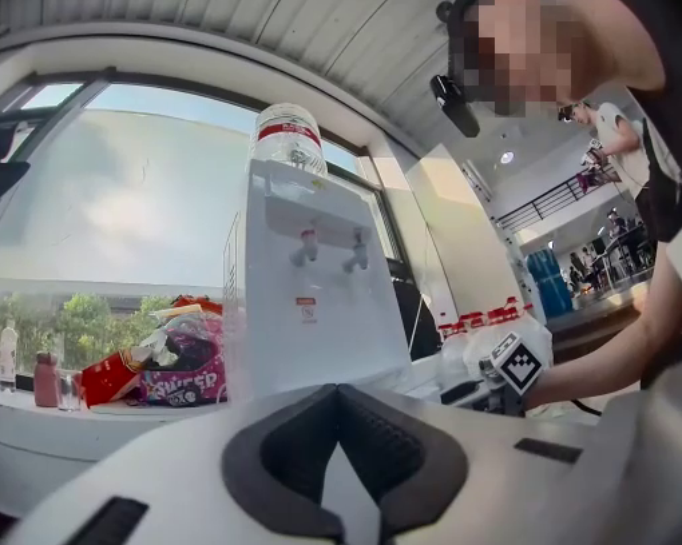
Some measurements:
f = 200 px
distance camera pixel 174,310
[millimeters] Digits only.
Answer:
471
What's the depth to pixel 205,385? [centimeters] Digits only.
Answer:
39.0
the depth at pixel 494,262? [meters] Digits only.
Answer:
1.065
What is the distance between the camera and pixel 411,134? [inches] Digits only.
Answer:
92.2
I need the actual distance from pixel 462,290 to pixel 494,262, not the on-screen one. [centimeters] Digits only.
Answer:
27.2
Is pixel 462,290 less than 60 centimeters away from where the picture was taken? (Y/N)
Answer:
N
